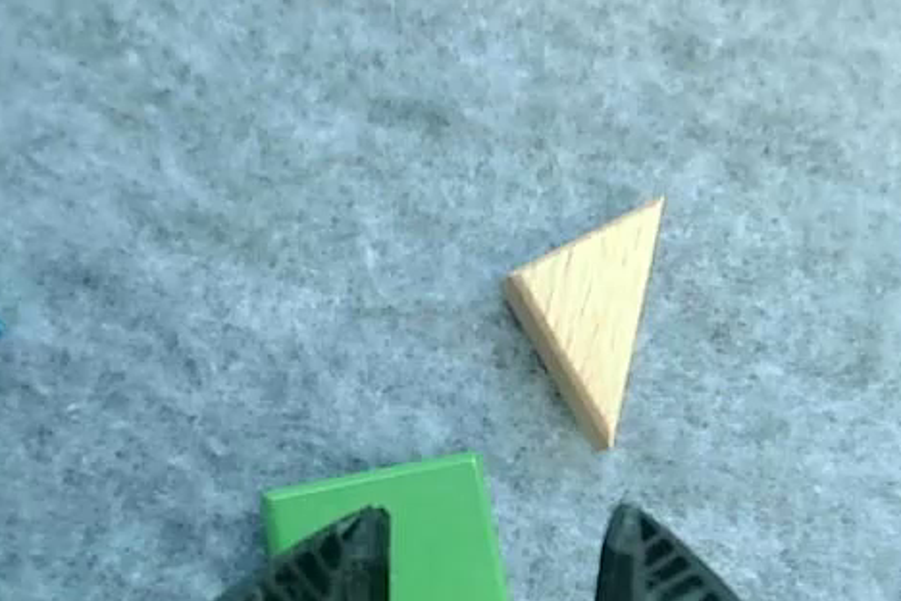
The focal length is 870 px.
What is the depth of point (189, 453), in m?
0.141
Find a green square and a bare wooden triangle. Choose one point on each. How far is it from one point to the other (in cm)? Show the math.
Green square: at (405, 578), depth ≈ 13.6 cm
Bare wooden triangle: at (593, 311), depth ≈ 15.0 cm
Gap in the image plane ≈ 5.4 cm
Depth gap = 15.0 - 13.6 = 1.4 cm
Total distance = sqrt(gap in the image plane^2 + depth gap^2) = sqrt(5.4^2 + 1.4^2) = 5.6 cm
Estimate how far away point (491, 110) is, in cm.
16.5
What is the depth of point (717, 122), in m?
0.176
